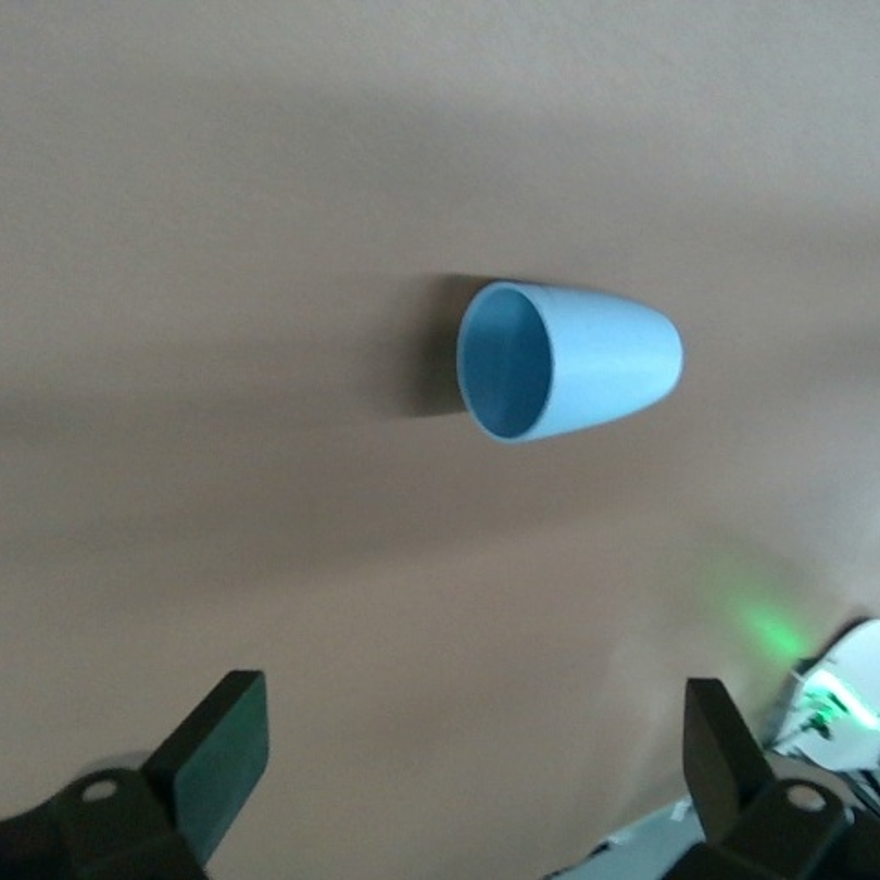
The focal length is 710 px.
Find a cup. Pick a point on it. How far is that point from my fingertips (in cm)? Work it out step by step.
Where the fingertips would meet: pixel (476, 716), depth ≈ 16.4 cm
Cup: pixel (569, 362), depth ≈ 32.5 cm
Forward = object depth - fingertip depth = 32.5 - 16.4 = 16.1 cm
Right of the fingertips ≈ 3.2 cm
Down from the fingertips ≈ -10.1 cm
Distance = √(forward² + right² + down²) = √(16.1² + 3.2² + (-10.1)²) = 19.3 cm
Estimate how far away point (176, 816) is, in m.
0.12
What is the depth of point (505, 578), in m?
0.49
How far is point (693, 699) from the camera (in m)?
0.14
